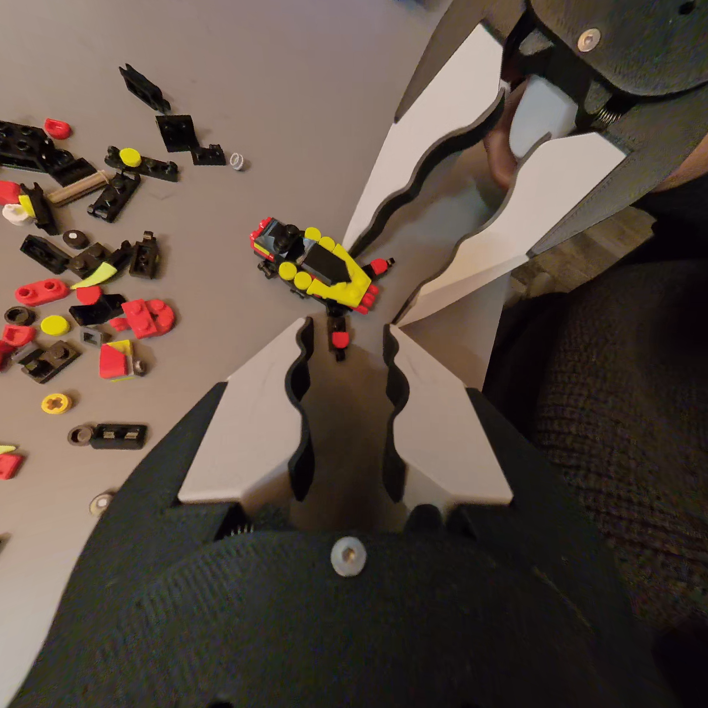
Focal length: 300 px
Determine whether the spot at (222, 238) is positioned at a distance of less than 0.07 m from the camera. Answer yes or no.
no
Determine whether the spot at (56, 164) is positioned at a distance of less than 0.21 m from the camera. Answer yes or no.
yes
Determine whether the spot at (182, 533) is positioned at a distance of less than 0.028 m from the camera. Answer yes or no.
no
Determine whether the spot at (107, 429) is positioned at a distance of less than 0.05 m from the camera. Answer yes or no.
no
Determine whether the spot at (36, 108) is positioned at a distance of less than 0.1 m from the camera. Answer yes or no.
no
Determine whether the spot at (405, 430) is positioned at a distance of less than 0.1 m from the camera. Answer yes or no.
yes
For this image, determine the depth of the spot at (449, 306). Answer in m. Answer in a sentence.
It's roughly 0.187 m from the lens.
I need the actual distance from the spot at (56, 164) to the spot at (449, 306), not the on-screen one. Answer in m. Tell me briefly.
Looks like 0.207 m.
